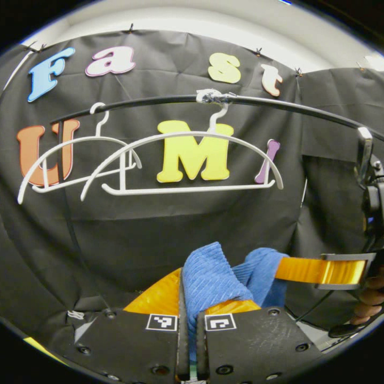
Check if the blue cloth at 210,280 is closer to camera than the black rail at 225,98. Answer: Yes.
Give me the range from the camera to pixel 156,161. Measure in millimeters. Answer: Depth: 665 mm.
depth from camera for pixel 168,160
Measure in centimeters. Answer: Depth: 67.6 cm.
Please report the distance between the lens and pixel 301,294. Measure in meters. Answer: The camera is 0.743 m from pixel 301,294.
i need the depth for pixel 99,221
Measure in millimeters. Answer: Maybe 627 mm.
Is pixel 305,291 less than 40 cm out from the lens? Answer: No.
